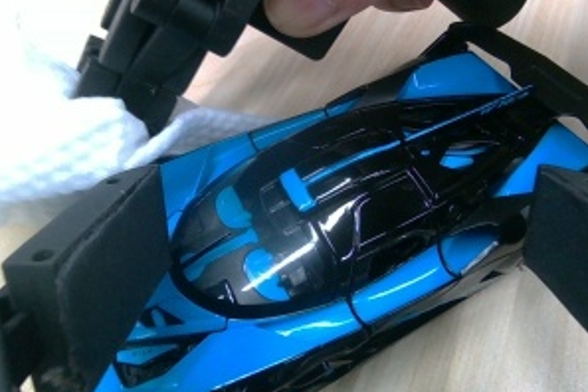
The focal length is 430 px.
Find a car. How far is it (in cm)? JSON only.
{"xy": [347, 214], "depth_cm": 9.5}
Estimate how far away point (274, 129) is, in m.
0.117
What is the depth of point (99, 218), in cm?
6.0
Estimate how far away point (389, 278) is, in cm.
9.4
